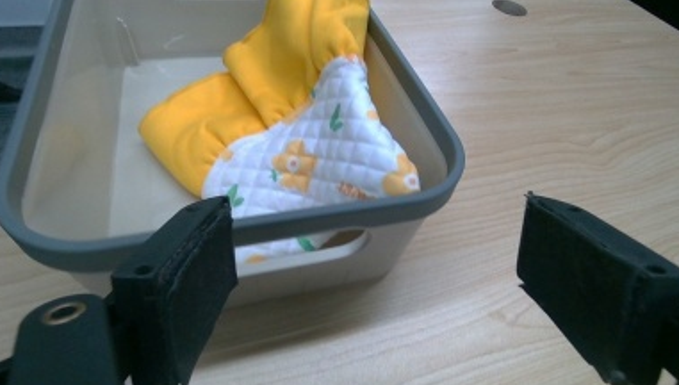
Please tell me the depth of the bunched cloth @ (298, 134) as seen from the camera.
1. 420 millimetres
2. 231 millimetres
2.
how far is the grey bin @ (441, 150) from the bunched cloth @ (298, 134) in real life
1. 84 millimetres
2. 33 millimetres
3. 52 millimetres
1.
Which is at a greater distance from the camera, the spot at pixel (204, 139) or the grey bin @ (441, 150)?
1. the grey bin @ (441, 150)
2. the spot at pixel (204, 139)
2.
